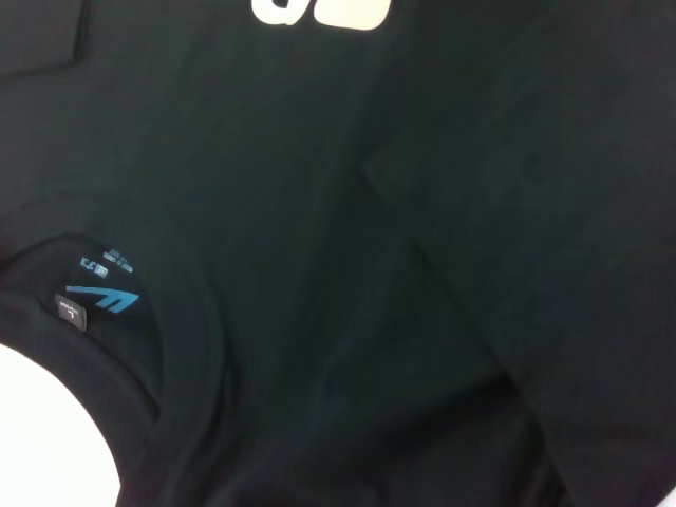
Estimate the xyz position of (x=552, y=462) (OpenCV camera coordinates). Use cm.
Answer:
(6.8, 6.7, 20.9)

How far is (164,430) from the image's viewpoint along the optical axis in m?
0.259

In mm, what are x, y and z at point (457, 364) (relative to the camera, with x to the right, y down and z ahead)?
(39, 38, 220)

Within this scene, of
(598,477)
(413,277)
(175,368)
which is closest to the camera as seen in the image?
(598,477)

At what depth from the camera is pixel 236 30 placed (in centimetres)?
29.4

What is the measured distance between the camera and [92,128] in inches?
12.58

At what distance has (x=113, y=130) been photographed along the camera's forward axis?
12.33 inches

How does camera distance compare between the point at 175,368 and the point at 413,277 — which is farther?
the point at 175,368

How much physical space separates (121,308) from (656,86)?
226mm

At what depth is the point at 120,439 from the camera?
26.7 centimetres

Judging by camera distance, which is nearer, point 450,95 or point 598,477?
point 598,477

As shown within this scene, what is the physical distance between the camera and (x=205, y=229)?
276 millimetres

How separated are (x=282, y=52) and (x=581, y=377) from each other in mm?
179

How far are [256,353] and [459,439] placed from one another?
8.4 centimetres

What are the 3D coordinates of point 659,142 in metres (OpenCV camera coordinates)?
(0.100, -0.036, 0.205)

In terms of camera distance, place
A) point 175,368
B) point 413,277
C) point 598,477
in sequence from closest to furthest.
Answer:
point 598,477, point 413,277, point 175,368

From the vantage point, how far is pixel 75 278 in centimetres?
29.9

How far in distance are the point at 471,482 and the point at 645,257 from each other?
0.092 meters

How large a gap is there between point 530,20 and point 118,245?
0.648 feet

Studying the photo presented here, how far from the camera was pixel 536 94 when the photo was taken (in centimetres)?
22.6

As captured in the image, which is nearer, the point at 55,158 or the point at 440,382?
the point at 440,382

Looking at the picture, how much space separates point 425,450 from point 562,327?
6.4 centimetres

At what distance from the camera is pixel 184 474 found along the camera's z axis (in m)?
0.252
